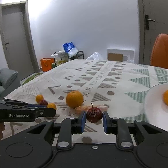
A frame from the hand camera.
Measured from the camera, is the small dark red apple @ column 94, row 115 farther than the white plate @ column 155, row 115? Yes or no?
No
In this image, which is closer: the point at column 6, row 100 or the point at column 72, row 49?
Looks like the point at column 6, row 100.
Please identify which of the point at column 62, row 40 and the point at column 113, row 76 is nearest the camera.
The point at column 113, row 76 is the nearer one.
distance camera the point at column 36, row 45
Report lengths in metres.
Depth: 2.47 m.
